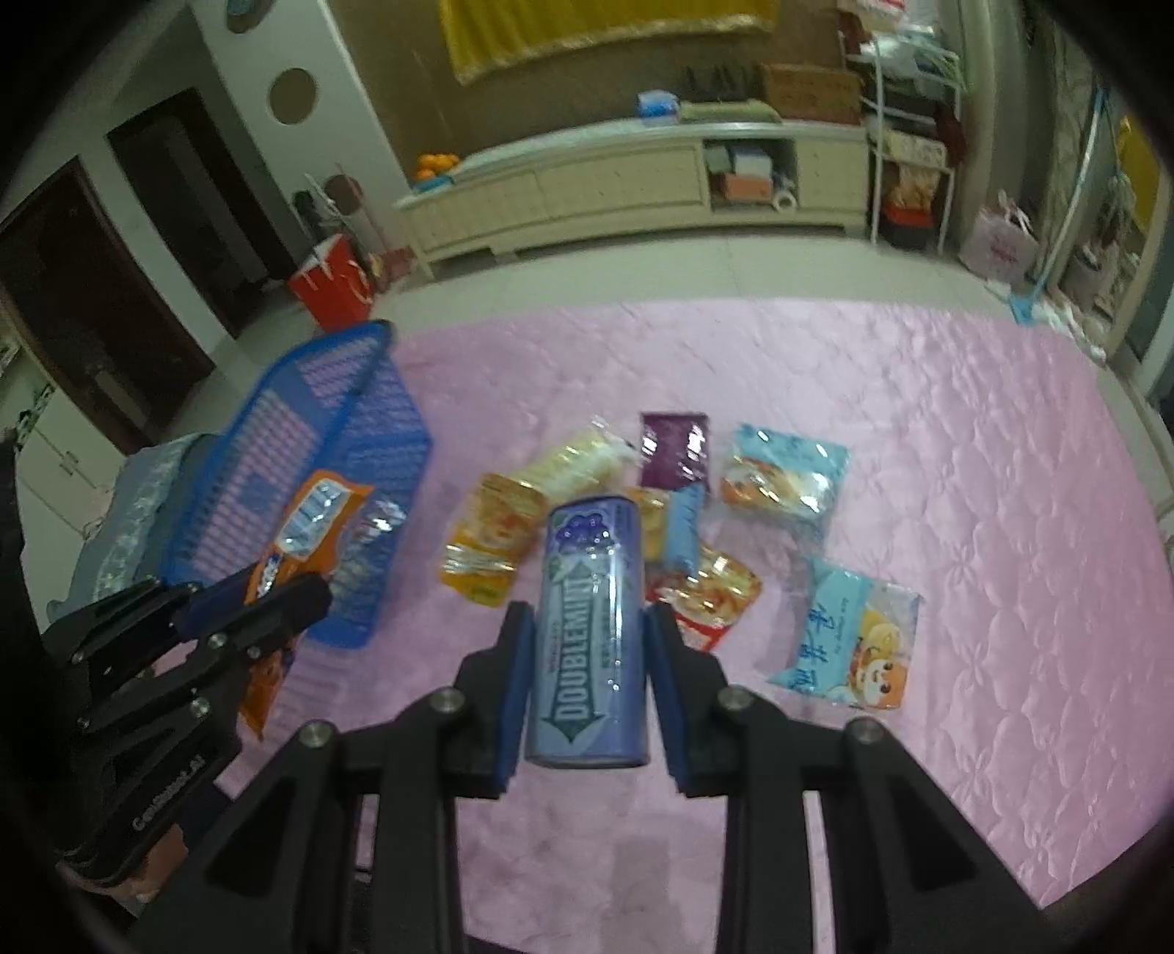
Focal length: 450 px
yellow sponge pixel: Not in this picture.
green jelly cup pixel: Green jelly cup not visible.
